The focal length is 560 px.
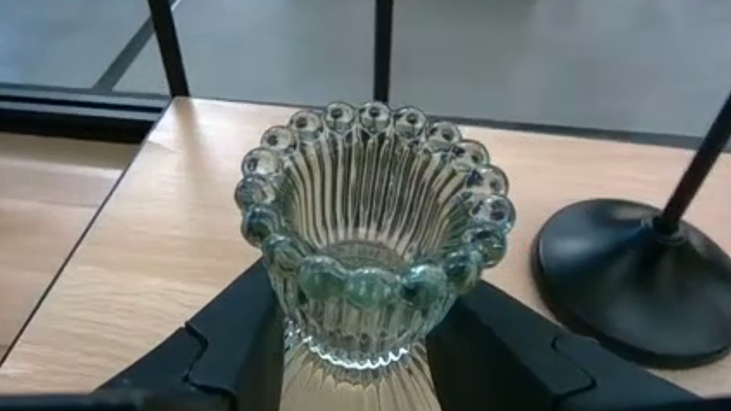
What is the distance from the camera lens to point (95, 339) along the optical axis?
0.599 feet

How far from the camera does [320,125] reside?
0.095 meters

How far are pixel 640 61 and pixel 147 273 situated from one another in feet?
6.870

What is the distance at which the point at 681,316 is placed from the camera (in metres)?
0.194

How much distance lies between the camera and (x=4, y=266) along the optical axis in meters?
0.257

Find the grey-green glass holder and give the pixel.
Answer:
(372,251)

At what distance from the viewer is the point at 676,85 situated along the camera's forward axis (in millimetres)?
1875

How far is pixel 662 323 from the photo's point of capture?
193mm

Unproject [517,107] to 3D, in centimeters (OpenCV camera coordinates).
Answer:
(46.2, -30.2, 177.0)

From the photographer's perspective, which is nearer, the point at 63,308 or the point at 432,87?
the point at 63,308

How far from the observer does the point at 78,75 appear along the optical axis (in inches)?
73.49

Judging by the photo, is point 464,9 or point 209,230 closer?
point 209,230

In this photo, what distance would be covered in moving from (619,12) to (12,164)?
2.346m

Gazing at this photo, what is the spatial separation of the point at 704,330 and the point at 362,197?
14.8 centimetres

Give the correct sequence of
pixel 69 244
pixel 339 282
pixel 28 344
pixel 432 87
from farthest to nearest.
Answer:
pixel 432 87 → pixel 69 244 → pixel 28 344 → pixel 339 282

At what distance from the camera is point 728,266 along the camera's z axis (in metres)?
0.210

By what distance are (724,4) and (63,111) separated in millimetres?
2596

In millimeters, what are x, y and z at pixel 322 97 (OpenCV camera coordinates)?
(-143, -347, 1783)
